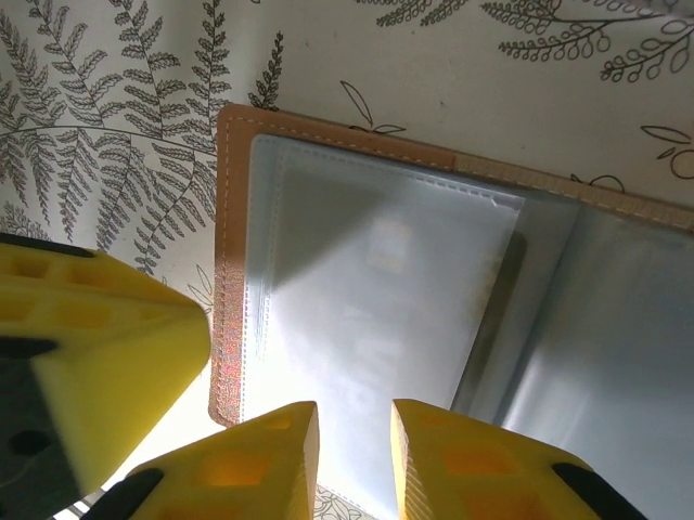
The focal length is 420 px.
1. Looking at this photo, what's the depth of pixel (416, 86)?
8.8 centimetres
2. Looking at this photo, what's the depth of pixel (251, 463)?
7.0 centimetres
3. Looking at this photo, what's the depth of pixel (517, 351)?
8.6 centimetres
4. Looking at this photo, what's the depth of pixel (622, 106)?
7.4 centimetres
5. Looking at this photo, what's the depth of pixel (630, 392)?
7.9 centimetres
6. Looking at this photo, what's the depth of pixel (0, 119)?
15.3 centimetres
